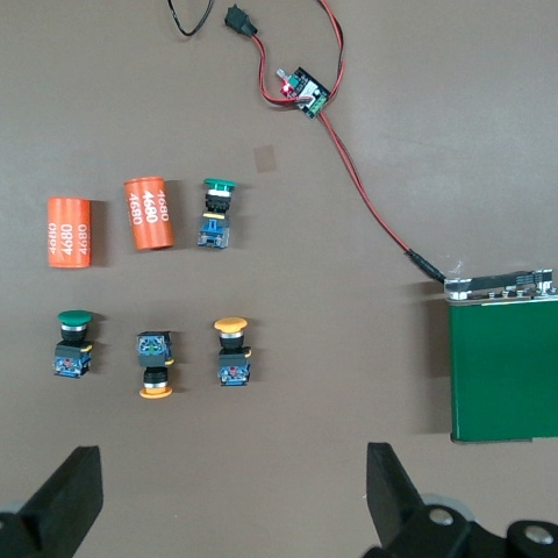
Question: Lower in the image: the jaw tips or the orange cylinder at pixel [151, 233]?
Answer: the jaw tips

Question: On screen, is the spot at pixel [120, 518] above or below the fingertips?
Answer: below

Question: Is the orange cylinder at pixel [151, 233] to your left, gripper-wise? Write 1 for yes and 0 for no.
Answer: 1

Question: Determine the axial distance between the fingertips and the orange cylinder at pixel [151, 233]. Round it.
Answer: 0.36 metres

